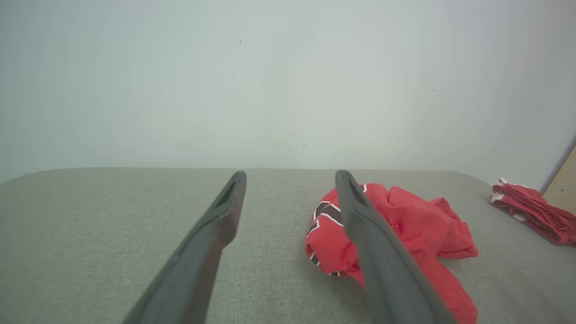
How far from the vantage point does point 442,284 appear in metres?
0.211

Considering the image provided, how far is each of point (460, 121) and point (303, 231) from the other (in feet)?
2.431

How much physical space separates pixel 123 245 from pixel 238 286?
14.1cm

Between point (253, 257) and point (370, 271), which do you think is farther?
point (253, 257)

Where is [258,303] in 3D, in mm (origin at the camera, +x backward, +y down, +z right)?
(-204, 126, -28)

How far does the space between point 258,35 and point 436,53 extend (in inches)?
19.71

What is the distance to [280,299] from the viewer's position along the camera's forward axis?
0.689 ft

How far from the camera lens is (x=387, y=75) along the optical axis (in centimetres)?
60.1

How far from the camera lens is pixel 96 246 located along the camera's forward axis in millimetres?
232

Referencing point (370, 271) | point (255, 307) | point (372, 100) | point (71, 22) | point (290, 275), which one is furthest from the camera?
point (372, 100)

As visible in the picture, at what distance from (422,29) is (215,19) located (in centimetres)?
53.1

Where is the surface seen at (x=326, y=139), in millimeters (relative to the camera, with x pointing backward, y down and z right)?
(-648, -93, 114)

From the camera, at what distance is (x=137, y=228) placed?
0.263 m

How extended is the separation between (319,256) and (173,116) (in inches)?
19.83

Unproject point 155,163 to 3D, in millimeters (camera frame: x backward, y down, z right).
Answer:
(-574, -20, -353)

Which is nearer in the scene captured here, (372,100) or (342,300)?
(342,300)

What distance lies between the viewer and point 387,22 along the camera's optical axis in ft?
1.775

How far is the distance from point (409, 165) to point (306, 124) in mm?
413

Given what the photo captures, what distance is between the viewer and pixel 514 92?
0.707 metres

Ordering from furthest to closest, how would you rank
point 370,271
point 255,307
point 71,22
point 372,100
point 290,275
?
point 372,100 > point 71,22 > point 290,275 > point 255,307 > point 370,271

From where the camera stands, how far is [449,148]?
75.5 cm

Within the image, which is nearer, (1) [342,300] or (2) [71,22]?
(1) [342,300]

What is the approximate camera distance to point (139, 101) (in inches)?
19.95
